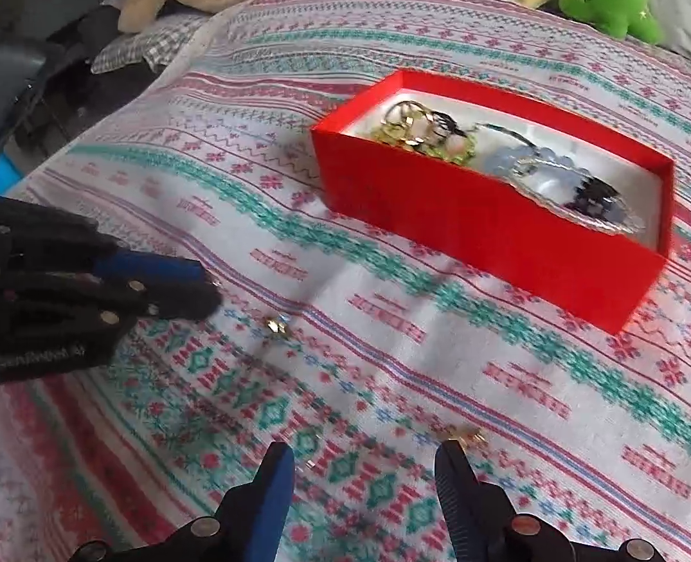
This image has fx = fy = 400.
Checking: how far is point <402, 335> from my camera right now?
In camera coordinates, point <402, 335> has a depth of 6.9 inches.
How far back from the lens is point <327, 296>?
Point <327, 296> is at a depth of 7.6 inches.
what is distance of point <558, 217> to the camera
The image puts point <558, 217> at a depth of 5.6 inches.
